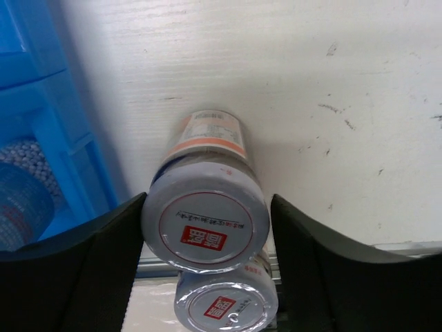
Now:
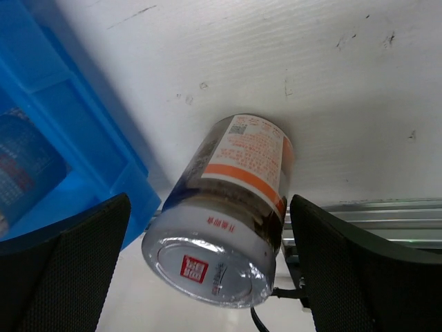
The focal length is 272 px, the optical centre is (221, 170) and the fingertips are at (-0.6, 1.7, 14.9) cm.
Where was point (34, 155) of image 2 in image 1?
[36, 208]
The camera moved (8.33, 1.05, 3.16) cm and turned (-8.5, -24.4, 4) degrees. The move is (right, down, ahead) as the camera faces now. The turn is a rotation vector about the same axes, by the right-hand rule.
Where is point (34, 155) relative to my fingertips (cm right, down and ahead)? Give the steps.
In image 1: (36, 208)
Lens distortion: small
With the camera's turn undone = (36, 208) rotated by (8.5, 24.4, -4) degrees = (176, 171)
Shift in x = 176 − 34 = 142 px
Pixels from centre = 176 − 221 = -45 px
Depth = (focal length × move right − pixels from centre × move ahead) ÷ shift = (272 × 8.33 − (-45) × 3.16) ÷ 142 = (2265.76 − (-142.2)) ÷ 142 = 2407.96 ÷ 142 = 17.0 cm
Right of the camera ≈ -11.9 cm
Down from the camera ≈ -0.9 cm
From the fingertips = (right, down, depth) − fingertips = (-11.9, -0.9, 17.0) − (-0.6, 1.7, 14.9) = (-11.3, -2.6, 2.1) cm
Between the fingers? no
